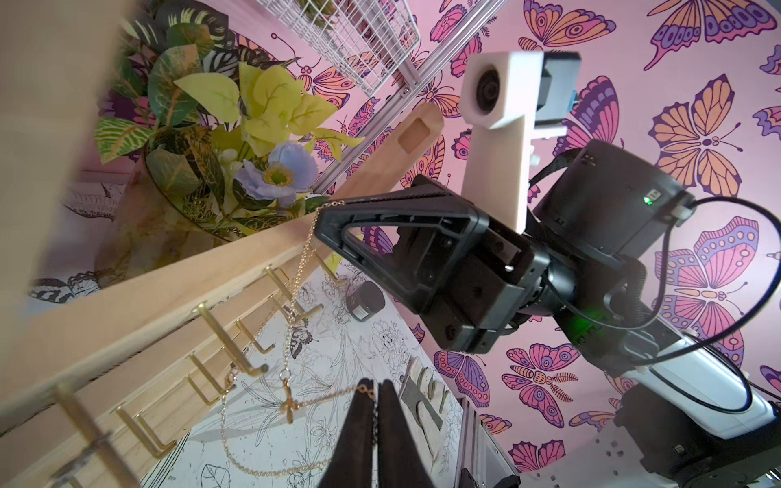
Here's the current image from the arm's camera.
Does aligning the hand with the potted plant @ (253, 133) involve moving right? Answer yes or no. No
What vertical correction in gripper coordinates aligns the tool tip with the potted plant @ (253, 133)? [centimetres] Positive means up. 5.9
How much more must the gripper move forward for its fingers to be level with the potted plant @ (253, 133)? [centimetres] 17.9
